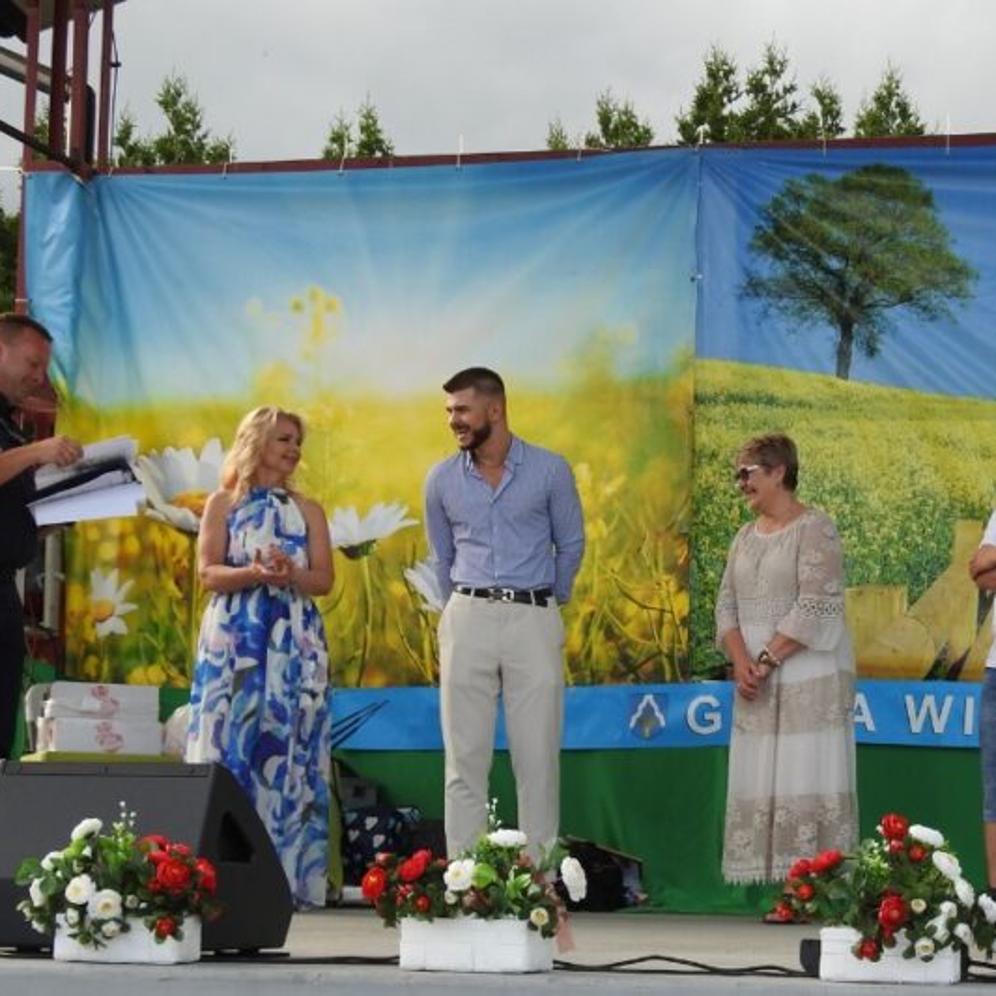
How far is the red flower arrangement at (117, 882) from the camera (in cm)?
441.4
